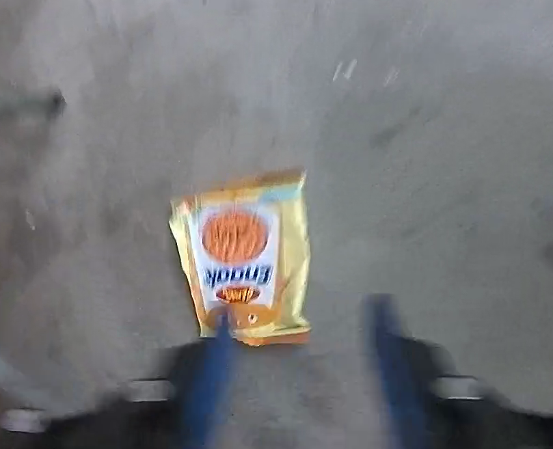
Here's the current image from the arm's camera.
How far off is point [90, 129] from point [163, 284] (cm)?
17.6 centimetres
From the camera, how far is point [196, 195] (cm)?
31.2 centimetres
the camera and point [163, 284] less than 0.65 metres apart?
Yes
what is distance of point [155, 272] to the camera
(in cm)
31.3 centimetres
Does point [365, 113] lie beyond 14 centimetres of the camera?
Yes
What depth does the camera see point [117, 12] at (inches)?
15.7 inches
